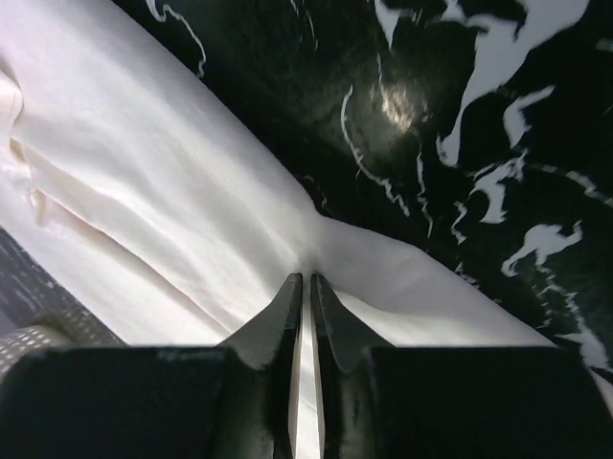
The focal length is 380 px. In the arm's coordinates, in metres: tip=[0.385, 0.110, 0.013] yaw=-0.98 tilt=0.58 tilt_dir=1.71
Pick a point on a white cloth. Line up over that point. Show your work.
White cloth: pixel (141, 195)
Where the gripper would land: (305, 282)
Offset right in the image ≈ -0.075 m
Offset up in the image ≈ 0.024 m
Image right, in the arm's axes = (cos(yaw), sin(yaw)) = (cos(-0.98), sin(-0.98)) = (0.557, -0.830)
Image up, in the arm's axes = (-sin(yaw), cos(yaw)) = (0.830, 0.557)
Move = offset right × image right + offset up × image up = -0.075 × (0.557, -0.830) + 0.024 × (0.830, 0.557) = (-0.022, 0.076) m
Goal = tip + move = (0.385, 0.110) + (-0.022, 0.076) = (0.363, 0.186) m
Distance to move = √((-0.022)² + 0.076²) = 0.079 m
Lined up already (within 0.02 m)? 0.079 ≥ 0.02, so no
